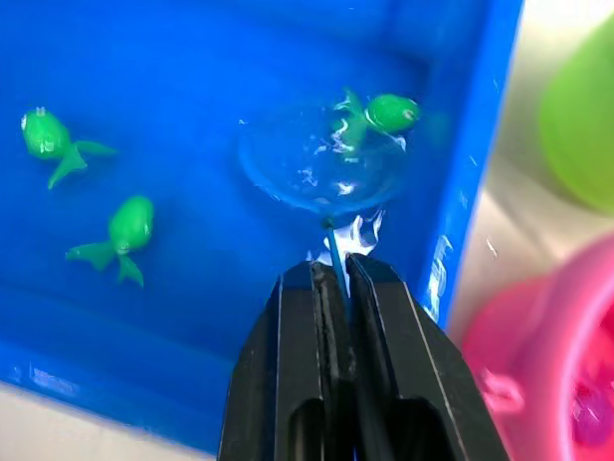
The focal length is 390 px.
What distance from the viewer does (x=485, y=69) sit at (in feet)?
0.391

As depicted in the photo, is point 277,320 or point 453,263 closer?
point 277,320

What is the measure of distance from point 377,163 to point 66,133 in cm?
13.9

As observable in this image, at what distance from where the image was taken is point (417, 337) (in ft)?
0.208

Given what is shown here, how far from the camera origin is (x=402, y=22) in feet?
0.580

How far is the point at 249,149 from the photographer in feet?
0.579

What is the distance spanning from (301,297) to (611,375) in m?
0.156

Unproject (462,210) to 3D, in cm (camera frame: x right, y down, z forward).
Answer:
(4.1, -0.5, 10.3)

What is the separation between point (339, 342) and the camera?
66 millimetres

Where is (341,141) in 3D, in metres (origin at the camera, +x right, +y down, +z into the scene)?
(0.016, -0.040, 0.177)

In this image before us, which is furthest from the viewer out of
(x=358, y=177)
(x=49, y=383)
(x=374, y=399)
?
(x=358, y=177)

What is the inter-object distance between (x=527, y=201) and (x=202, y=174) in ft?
0.531

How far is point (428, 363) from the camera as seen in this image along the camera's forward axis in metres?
0.060

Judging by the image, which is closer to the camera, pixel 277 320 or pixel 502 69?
pixel 277 320

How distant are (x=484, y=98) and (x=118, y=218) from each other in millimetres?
138

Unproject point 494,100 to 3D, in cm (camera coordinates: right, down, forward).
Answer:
(5.6, -3.9, 11.6)

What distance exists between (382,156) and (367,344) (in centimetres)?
12.4

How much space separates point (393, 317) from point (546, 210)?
0.172 m

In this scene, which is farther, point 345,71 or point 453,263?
point 345,71

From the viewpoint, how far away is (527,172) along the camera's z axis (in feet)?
0.657

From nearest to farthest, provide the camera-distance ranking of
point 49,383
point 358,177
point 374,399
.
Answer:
point 374,399
point 49,383
point 358,177

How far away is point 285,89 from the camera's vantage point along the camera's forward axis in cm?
18.5

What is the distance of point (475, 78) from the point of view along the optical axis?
118mm
